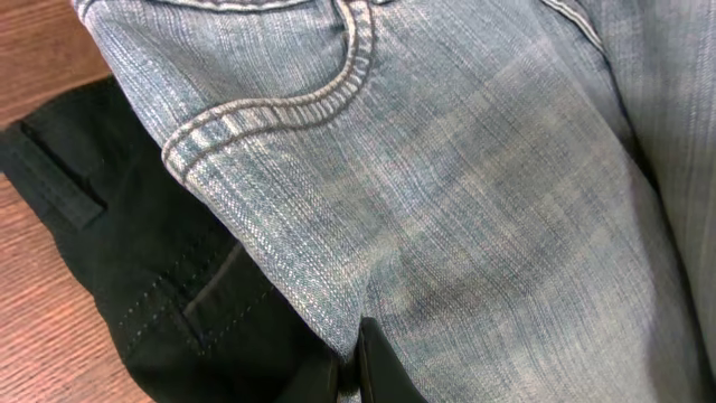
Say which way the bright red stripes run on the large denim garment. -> The large denim garment has no red stripes; it is a faded light blue.
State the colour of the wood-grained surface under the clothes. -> Reddish brown
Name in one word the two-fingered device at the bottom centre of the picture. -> Gripper
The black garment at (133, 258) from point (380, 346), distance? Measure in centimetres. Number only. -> 10.2
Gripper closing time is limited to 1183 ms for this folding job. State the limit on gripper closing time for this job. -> 1183 ms
